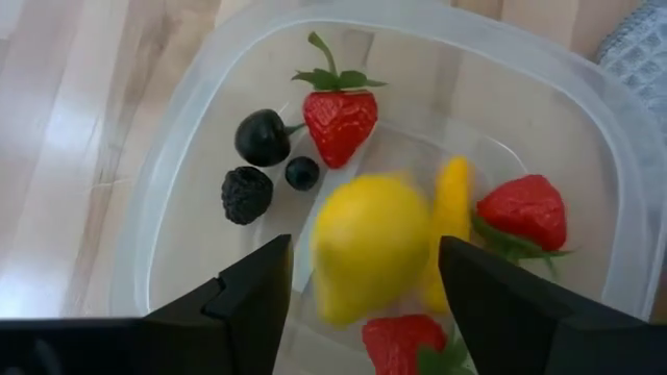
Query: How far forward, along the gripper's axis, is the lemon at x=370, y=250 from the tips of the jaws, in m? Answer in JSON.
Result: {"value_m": 0.007}
